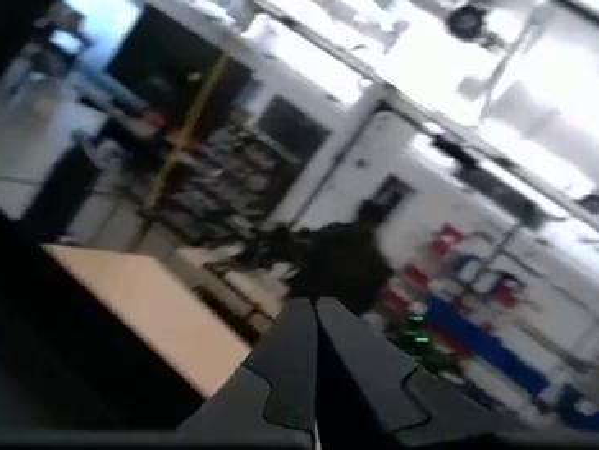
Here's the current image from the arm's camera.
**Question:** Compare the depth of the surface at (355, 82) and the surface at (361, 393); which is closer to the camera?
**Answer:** the surface at (361, 393)

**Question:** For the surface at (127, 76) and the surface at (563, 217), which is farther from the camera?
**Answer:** the surface at (563, 217)

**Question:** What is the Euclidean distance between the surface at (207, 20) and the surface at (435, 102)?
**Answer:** 2.23 m

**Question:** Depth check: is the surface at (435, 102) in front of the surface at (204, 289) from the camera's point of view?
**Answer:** no

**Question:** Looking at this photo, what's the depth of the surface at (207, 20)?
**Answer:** 4.94 m

